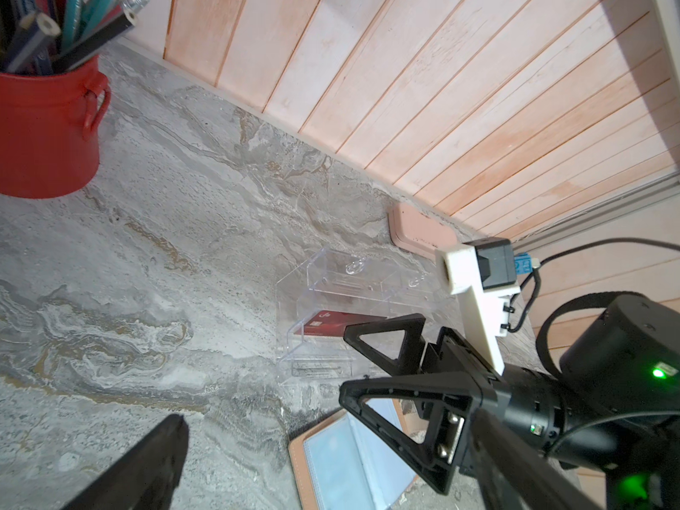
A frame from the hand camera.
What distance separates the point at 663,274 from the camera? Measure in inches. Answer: 24.5
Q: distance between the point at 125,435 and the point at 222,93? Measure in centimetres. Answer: 37.2
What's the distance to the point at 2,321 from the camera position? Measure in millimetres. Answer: 180
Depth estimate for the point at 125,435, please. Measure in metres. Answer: 0.198
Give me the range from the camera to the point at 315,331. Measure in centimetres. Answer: 29.1
